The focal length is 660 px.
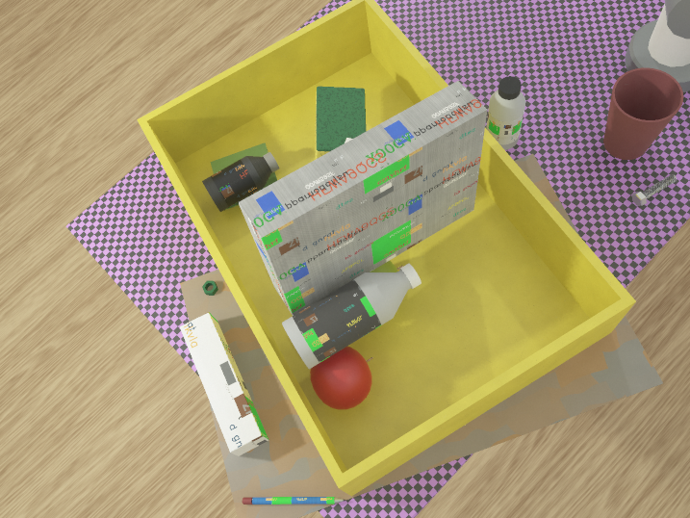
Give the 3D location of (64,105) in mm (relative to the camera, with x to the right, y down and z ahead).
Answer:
(-981, -538, 2276)

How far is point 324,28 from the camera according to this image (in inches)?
39.46

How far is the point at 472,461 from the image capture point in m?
1.64

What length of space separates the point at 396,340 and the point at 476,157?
274mm

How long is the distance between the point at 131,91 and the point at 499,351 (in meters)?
1.82

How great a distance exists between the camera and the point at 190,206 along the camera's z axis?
0.89 meters

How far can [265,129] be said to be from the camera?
3.512 ft

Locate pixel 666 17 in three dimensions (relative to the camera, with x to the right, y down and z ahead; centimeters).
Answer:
(45.0, -33.8, 92.7)

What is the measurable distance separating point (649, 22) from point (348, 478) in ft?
2.70

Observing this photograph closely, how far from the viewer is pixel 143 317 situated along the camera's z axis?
1909 millimetres

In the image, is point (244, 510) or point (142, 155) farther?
point (142, 155)

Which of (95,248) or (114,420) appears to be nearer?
(95,248)

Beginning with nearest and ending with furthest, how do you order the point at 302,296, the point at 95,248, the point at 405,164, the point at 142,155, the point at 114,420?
the point at 405,164
the point at 302,296
the point at 95,248
the point at 114,420
the point at 142,155

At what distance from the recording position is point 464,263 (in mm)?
932

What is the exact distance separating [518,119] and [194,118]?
0.48 metres

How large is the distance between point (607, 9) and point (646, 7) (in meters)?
0.06

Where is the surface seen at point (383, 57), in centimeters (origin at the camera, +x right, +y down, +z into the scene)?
(6.2, -32.7, 106.4)

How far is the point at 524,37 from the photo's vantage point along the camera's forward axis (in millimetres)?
1083

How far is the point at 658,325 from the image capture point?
1.71 meters

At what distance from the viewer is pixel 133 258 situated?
1.01 metres

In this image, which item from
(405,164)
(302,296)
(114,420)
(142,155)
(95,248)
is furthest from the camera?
(142,155)

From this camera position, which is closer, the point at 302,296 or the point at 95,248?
the point at 302,296

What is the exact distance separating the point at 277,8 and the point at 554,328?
5.997 feet
